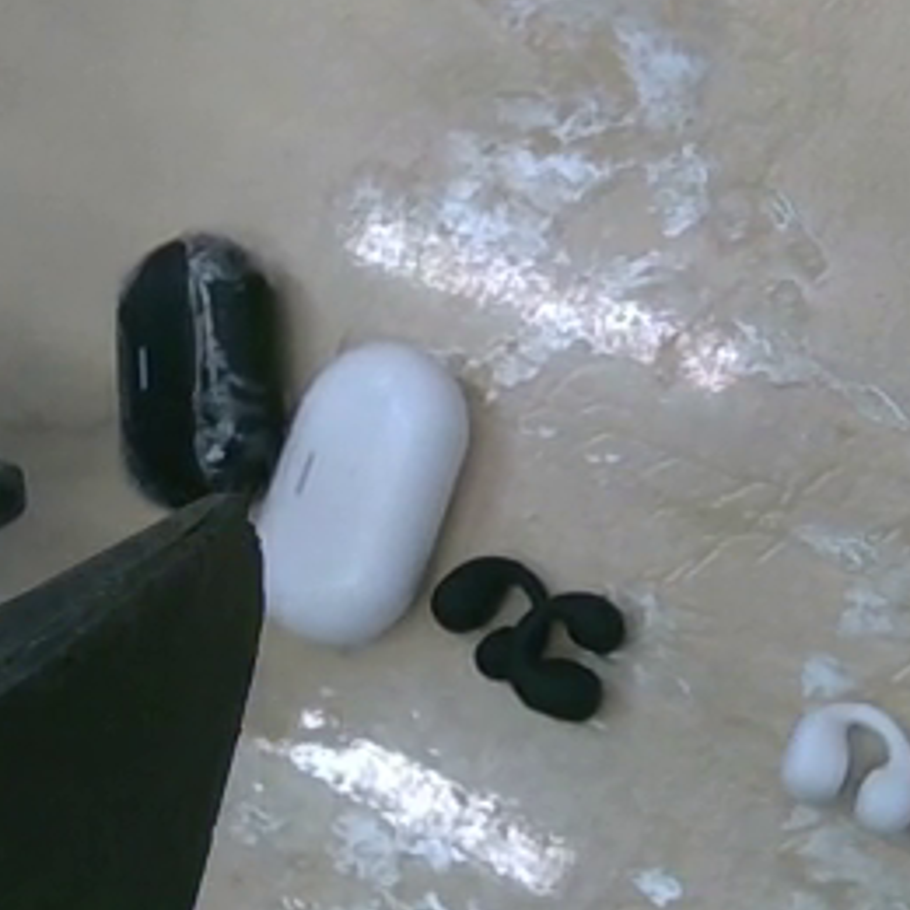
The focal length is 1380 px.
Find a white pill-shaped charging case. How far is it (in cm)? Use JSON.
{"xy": [348, 519], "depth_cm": 29.1}
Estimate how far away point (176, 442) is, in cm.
30.9
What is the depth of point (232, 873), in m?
0.30
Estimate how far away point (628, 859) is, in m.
0.28
